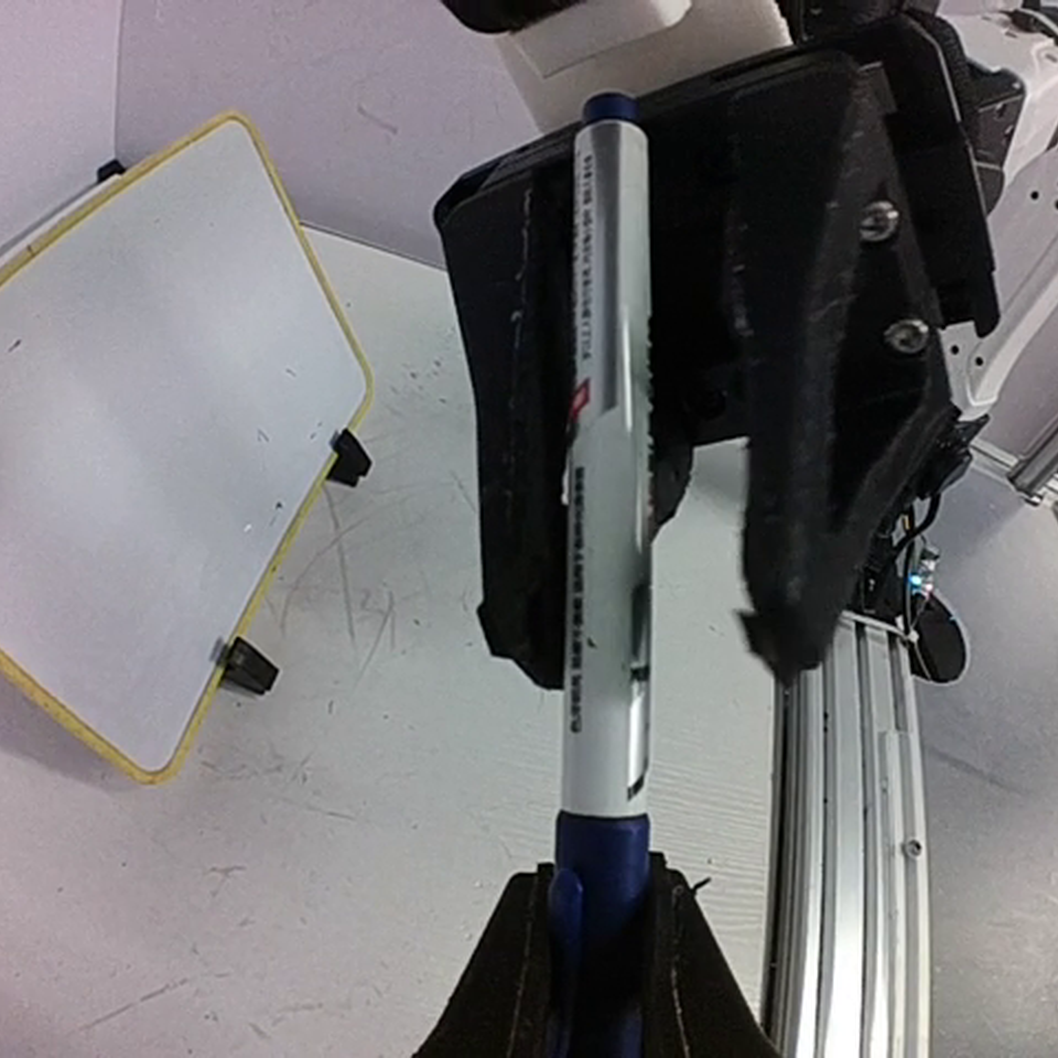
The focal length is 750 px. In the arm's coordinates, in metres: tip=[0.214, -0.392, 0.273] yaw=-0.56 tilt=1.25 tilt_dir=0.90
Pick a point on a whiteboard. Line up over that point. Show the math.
Whiteboard: at (139, 391)
Going straight down, the gripper lands at: (605, 895)
Error right in the image ≈ -0.178 m
Error up in the image ≈ 0.214 m
Image right, in the arm's axes = (cos(yaw), sin(yaw)) = (cos(-0.56), sin(-0.56)) = (0.847, -0.531)
Image up, in the arm's axes = (-sin(yaw), cos(yaw)) = (0.531, 0.847)
Move = error right × image right + error up × image up = -0.178 × (0.847, -0.531) + 0.214 × (0.531, 0.847) = (-0.037, 0.276) m
New position = tip + move = (0.214, -0.392) + (-0.037, 0.276) = (0.177, -0.116) m
Distance to move = √((-0.037)² + 0.276²) = 0.278 m
Lined up before the move (within 0.02 m)? 0.278 ≥ 0.02, so no
